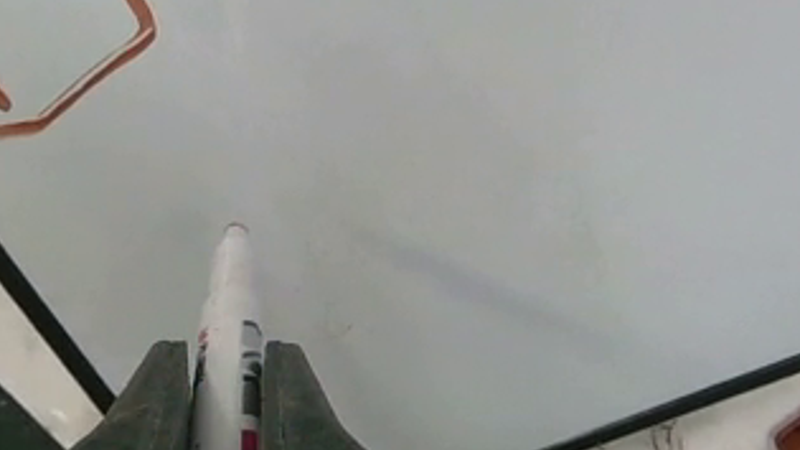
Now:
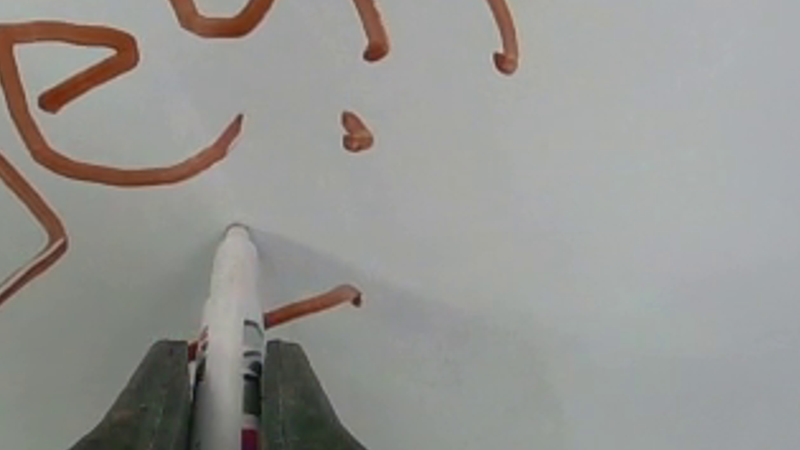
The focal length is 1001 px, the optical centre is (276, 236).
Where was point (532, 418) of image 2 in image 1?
[576, 262]
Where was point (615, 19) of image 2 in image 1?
out of view
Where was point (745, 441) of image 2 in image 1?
[786, 313]
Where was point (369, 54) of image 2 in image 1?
out of view
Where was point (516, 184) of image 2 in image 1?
[577, 16]
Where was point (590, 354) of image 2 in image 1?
[637, 202]
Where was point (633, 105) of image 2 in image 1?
out of view
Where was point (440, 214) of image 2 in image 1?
[502, 40]
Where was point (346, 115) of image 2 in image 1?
out of view
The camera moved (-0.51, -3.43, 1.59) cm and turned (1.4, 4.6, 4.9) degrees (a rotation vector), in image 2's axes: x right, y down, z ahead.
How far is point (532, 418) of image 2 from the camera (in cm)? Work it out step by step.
Match in image 1: (576, 262)
Lens distortion: small
With the camera's turn undone = (576, 262) rotated by (-1.4, -4.6, -4.9) degrees = (493, 264)
Shift in y = 264 - 418 = -154 px
Pixels from centre = 264 - 236 = 28 px
Depth = (focal length * move down - pixels from centre * move ahead) / shift = (1001 * (-3.43) - 28 * 1.59) / (-154) = (-3433.43 - 44.52) / (-154) = -3477.95 / (-154) = 22.6 cm
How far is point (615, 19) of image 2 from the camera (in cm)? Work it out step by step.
Match in image 1: out of view, so can't triangulate
Depth ~ 17.8 cm
